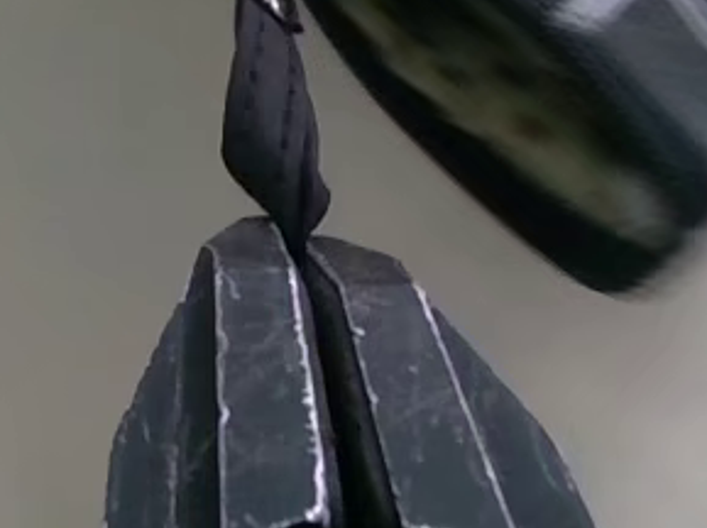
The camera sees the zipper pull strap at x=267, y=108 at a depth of 8.8 centimetres.
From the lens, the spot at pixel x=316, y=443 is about 6.5 centimetres away.
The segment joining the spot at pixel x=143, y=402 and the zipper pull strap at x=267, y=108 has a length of 3.2 centimetres.
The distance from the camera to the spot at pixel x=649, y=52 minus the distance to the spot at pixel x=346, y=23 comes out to -2.5 centimetres.
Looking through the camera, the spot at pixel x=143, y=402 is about 6.8 centimetres away.
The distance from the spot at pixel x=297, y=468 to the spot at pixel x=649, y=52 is 8.3 centimetres.
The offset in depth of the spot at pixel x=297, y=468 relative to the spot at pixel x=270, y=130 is -2.4 centimetres.
